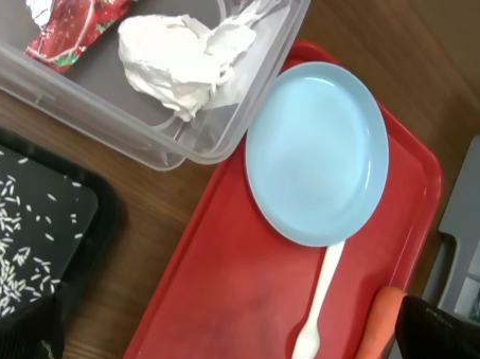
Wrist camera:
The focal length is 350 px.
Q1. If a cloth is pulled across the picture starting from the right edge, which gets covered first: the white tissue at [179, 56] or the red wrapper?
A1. The white tissue.

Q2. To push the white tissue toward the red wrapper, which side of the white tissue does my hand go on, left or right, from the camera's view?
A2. Right.

